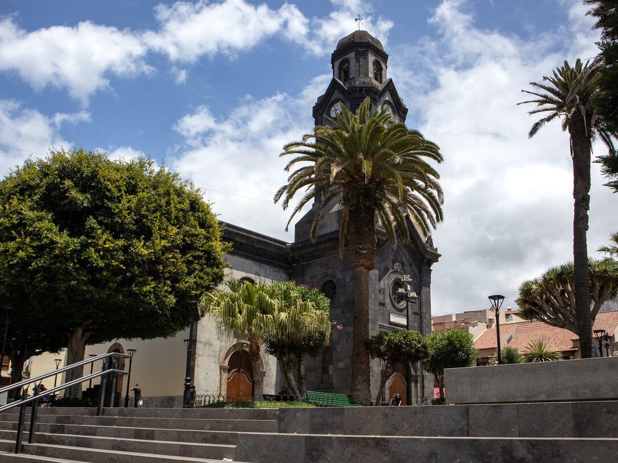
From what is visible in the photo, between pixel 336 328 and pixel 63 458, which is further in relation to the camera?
pixel 336 328

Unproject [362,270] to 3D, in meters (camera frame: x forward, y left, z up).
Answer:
(20.02, -1.94, -1.40)

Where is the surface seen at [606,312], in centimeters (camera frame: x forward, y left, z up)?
(4146, -2220, -609)

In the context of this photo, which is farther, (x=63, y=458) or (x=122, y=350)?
(x=122, y=350)

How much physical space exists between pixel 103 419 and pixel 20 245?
29.8 feet

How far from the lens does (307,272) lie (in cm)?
2830

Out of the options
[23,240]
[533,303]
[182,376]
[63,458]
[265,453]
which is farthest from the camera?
[533,303]

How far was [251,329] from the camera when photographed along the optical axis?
681 inches

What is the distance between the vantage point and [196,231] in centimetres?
2201

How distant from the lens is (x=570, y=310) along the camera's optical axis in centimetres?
2779

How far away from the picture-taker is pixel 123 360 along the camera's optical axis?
27117 millimetres

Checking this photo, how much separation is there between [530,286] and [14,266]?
77.2 feet

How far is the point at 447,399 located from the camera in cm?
958

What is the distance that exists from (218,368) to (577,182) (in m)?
16.2

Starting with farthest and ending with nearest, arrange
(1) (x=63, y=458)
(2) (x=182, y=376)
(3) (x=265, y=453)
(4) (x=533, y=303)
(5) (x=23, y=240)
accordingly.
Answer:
(4) (x=533, y=303) → (2) (x=182, y=376) → (5) (x=23, y=240) → (1) (x=63, y=458) → (3) (x=265, y=453)

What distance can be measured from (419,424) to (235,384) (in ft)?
57.6

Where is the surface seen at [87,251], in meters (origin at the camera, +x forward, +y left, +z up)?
(18.64, 7.56, -0.67)

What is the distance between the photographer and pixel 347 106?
3071 cm

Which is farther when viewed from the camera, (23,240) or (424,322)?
(424,322)

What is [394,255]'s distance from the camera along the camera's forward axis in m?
28.4

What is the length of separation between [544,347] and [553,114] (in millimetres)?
15990

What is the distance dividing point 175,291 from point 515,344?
32.1 meters
